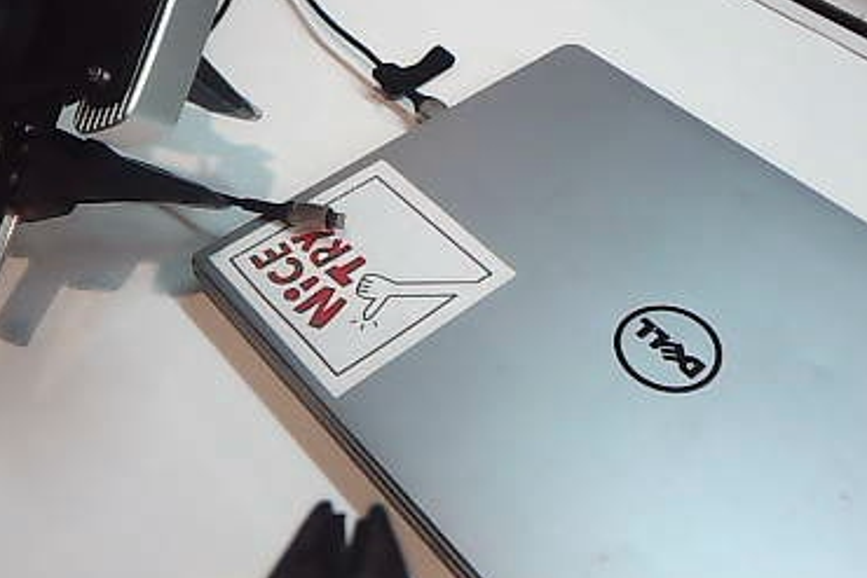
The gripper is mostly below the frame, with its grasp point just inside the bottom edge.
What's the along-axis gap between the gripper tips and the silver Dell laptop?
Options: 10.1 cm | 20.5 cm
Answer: 20.5 cm
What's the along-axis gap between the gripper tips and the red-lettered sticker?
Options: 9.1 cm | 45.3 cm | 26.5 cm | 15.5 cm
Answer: 26.5 cm
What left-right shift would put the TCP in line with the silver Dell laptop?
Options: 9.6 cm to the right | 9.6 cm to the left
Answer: 9.6 cm to the right
